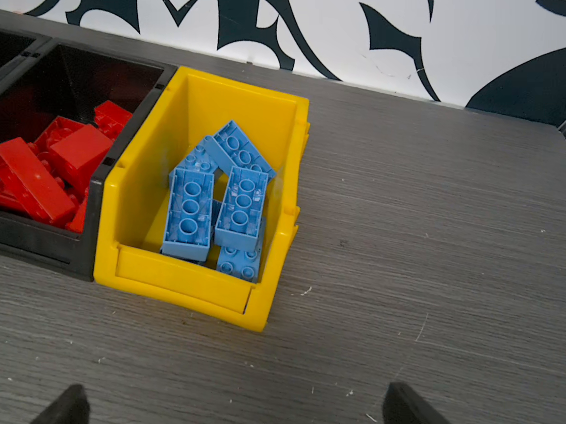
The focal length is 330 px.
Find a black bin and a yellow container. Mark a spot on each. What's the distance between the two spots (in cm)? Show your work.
Black bin: pixel (72, 77), depth ≈ 32.0 cm
Yellow container: pixel (203, 99), depth ≈ 30.0 cm
Offset in the image plane ≈ 13.2 cm
Depth offset = 32.0 - 30.0 = 2.0 cm
Straight-line distance = sqrt(offset in the image plane^2 + depth offset^2) = sqrt(13.2^2 + 2.0^2) = 13.4 cm
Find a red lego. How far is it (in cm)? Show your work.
Pixel: (26, 179)
Edges: (14, 197), (47, 170)
Span in the image = sqrt((47 - 14)^2 + (197 - 170)^2) = 43 px
Physical span ≈ 3.3 cm
Depth = focal length * physical span / span in the image = 330 * 3.3 / 43 = 25.3 cm
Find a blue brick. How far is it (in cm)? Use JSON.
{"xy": [229, 148], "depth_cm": 29.3}
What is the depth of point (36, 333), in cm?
22.8
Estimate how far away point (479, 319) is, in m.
0.27
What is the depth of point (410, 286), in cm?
28.3
